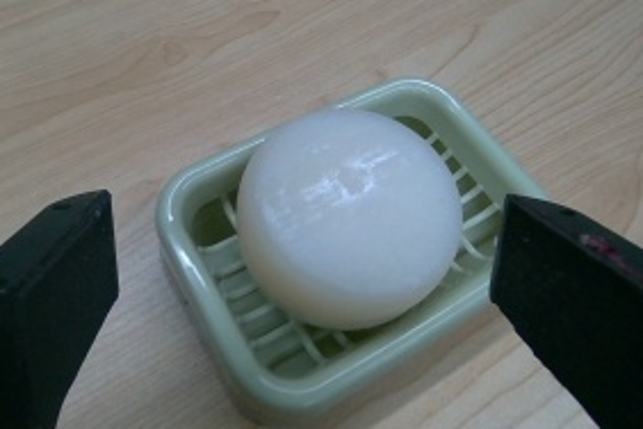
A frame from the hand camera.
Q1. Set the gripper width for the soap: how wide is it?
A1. 6.4 centimeters

